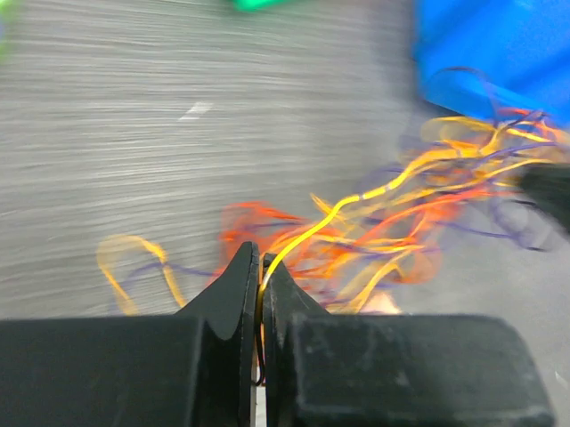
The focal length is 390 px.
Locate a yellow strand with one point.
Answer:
(311, 229)

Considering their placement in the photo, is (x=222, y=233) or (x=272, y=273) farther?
(x=222, y=233)

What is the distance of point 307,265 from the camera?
0.286 m

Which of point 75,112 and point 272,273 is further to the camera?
point 75,112

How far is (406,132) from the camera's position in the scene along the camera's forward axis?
36.6cm

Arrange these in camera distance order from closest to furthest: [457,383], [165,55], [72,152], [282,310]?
[457,383] < [282,310] < [72,152] < [165,55]

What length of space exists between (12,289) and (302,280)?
182 mm

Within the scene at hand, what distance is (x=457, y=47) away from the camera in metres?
0.341

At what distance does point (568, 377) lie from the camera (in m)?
0.383

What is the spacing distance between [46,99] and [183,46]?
0.105m

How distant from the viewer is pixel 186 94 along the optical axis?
28.1 cm

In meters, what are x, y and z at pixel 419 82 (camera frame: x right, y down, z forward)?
(0.133, -0.131, 0.388)

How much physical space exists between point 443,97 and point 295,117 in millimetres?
141

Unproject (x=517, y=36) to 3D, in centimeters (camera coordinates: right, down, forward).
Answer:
(26.2, -20.0, 44.2)

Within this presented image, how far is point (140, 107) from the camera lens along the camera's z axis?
10.39 inches

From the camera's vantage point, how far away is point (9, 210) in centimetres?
21.7

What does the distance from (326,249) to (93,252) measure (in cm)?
16.4

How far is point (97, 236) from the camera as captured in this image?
0.769 ft
